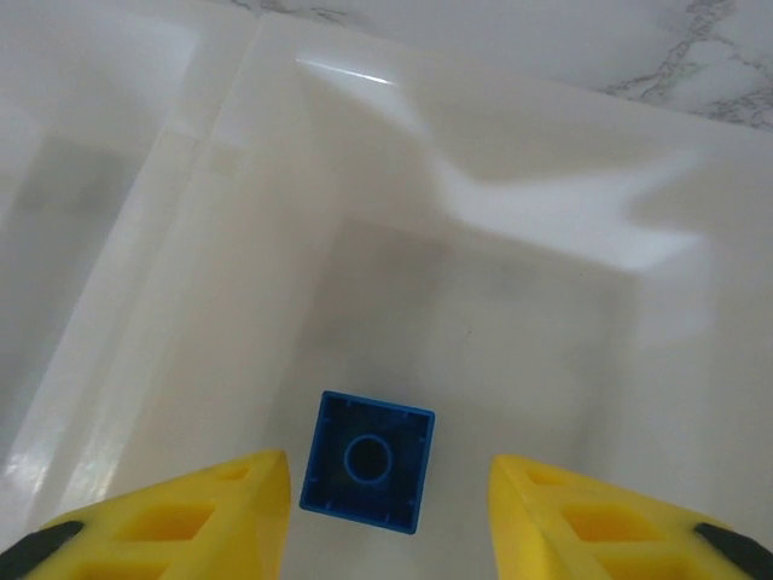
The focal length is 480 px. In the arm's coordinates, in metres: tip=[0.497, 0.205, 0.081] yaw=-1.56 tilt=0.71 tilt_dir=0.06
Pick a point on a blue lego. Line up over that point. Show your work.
Blue lego: pixel (366, 460)
Spot straight below the gripper: (395, 465)
Gap right in the image: about -0.008 m
Gap up in the image: about 0.001 m
Image right, in the arm's axes = (cos(yaw), sin(yaw)) = (cos(-1.56), sin(-1.56)) = (0.011, -1.000)
Image up, in the arm's axes = (-sin(yaw), cos(yaw)) = (1.000, 0.011)
Move = gap right * image right + gap up * image up = -0.008 * (0.011, -1.000) + 0.001 * (1.000, 0.011) = (0.001, 0.008) m
Target = tip + move = (0.497, 0.205) + (0.001, 0.008) = (0.498, 0.213) m
Length of the move = sqrt(0.001^2 + 0.008^2) = 0.008 m
Lined up before moving (within 0.02 m)? 0.008 < 0.02, so yes
